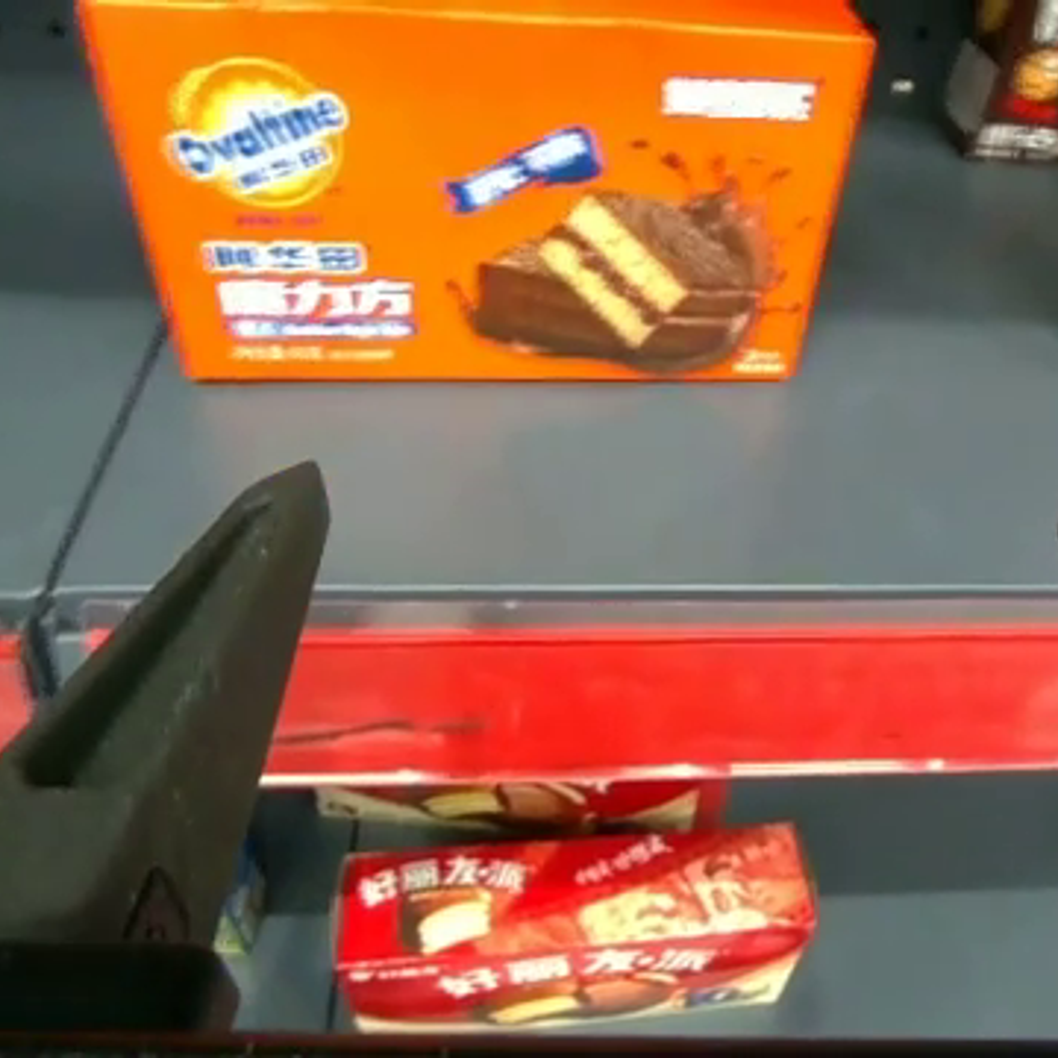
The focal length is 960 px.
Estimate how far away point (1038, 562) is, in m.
0.25
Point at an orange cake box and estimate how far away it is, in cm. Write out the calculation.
Location: (480, 177)
Opposite edges: (130, 189), (836, 189)
Span in the image = 836 - 130 = 706 px
Physical span ≈ 17.4 cm
Distance from the camera = focal length · physical span / span in the image = 960 · 17.4 / 706 = 23.7 cm
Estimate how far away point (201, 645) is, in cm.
8.9
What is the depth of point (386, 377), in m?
0.28
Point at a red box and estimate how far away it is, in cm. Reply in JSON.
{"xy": [577, 912], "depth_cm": 50.7}
